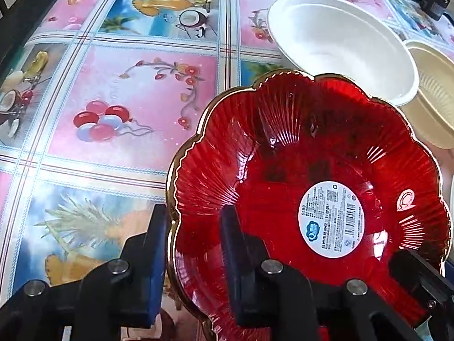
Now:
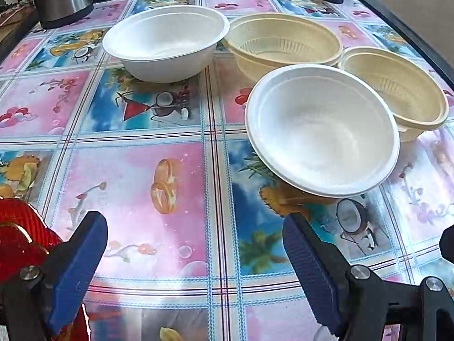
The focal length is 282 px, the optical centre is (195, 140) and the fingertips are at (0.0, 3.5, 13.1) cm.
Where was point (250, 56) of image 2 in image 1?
[428, 104]
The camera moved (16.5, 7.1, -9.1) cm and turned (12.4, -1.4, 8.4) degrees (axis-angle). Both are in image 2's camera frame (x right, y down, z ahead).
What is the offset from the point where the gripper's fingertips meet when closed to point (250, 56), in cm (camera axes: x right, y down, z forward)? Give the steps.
In image 1: (428, 104)
Lens distortion: too large to triangulate
Depth ≈ 26.7 cm
Right of the camera ≈ 5.5 cm
Down from the camera ≈ -8.3 cm
From the fingertips = (right, down, depth) - fingertips = (5.5, -8.3, 26.7) - (0.0, 3.5, 13.1) = (5.5, -11.8, 13.6) cm
Between the fingers? no
